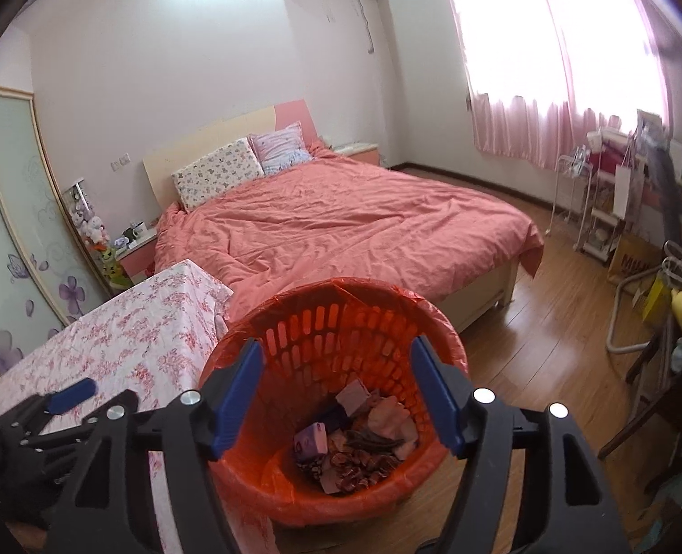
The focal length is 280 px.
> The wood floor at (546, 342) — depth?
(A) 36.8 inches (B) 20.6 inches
(A) 36.8 inches
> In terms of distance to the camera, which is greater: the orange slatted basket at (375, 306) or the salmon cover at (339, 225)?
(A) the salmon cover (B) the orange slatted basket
(A) the salmon cover
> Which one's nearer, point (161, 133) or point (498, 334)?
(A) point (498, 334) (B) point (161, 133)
(A) point (498, 334)
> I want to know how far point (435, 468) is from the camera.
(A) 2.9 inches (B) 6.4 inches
(B) 6.4 inches
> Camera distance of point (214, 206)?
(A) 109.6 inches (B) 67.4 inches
(B) 67.4 inches
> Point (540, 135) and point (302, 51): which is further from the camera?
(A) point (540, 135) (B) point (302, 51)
(B) point (302, 51)
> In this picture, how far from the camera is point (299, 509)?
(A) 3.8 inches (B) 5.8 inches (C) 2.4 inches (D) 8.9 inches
(B) 5.8 inches
